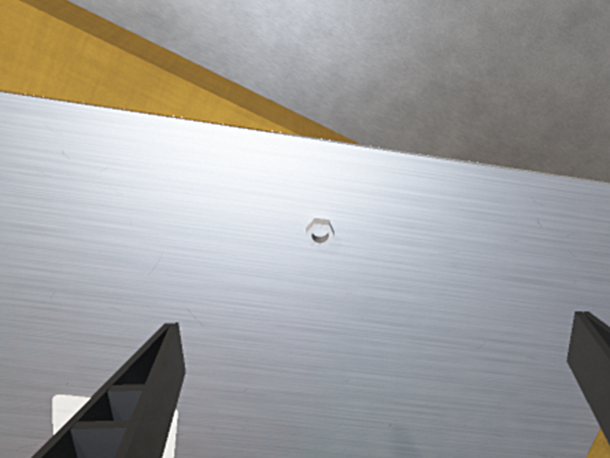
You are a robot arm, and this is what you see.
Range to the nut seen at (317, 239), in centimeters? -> 23.4 cm
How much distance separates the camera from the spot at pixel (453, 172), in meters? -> 0.222 m
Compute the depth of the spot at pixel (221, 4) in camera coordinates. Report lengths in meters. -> 0.830 m
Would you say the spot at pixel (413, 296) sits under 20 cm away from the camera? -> nope
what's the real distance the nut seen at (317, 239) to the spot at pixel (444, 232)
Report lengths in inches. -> 2.0 in
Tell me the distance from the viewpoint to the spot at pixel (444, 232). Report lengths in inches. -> 9.2 in
